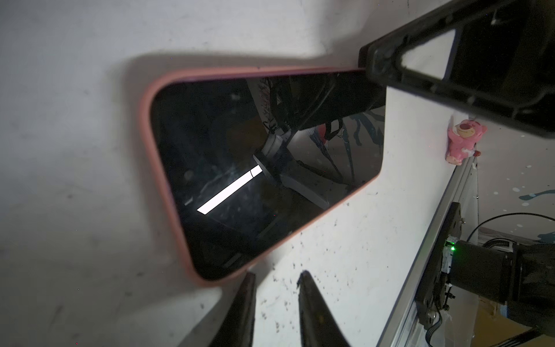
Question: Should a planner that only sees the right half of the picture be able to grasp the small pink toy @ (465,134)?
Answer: yes

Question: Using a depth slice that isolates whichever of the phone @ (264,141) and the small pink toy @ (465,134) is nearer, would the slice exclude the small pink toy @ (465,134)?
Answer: yes

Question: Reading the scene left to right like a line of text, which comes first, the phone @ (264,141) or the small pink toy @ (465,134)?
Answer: the phone

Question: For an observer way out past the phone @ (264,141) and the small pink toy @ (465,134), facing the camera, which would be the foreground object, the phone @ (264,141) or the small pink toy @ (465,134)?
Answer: the small pink toy

